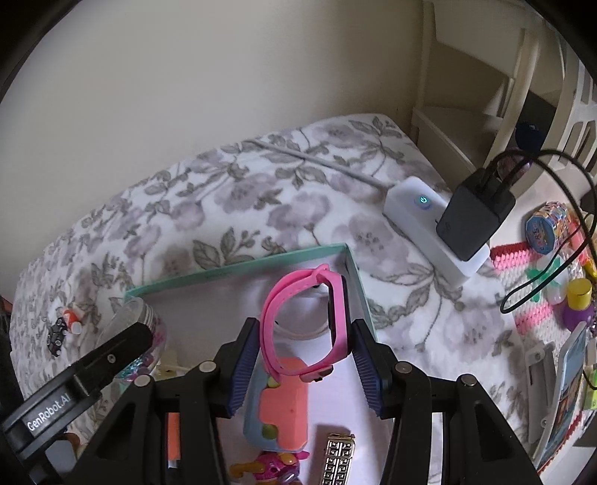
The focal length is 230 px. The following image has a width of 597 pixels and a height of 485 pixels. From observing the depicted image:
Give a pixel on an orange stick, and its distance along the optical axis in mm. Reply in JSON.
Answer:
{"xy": [174, 433], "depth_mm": 124}

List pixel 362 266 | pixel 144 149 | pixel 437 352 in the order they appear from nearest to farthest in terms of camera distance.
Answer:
pixel 437 352 → pixel 362 266 → pixel 144 149

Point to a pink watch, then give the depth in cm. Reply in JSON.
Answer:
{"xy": [310, 328], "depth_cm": 18.2}

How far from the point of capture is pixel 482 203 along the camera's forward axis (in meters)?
0.113

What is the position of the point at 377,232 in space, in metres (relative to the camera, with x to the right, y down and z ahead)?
(0.074, -0.031, 0.218)

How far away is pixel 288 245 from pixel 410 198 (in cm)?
12.9

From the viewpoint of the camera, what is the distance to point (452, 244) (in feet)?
0.538

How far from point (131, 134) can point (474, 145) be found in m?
0.724

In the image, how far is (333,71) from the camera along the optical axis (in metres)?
0.265

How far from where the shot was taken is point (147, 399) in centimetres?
5.4

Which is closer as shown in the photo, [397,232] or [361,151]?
[397,232]

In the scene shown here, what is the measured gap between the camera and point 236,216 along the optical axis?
0.815 ft

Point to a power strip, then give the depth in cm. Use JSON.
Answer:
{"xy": [429, 224], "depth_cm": 18.4}

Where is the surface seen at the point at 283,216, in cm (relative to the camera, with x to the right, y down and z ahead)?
(-2.1, -4.9, 24.0)

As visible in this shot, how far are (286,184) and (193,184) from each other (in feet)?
0.464

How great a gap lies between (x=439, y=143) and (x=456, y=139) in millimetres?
165

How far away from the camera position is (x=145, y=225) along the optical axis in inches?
10.52

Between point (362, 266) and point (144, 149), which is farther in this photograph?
point (144, 149)

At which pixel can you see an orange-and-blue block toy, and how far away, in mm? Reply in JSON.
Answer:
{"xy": [284, 410], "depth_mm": 125}

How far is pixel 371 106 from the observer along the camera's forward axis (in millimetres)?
328

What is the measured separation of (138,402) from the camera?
5.1 centimetres
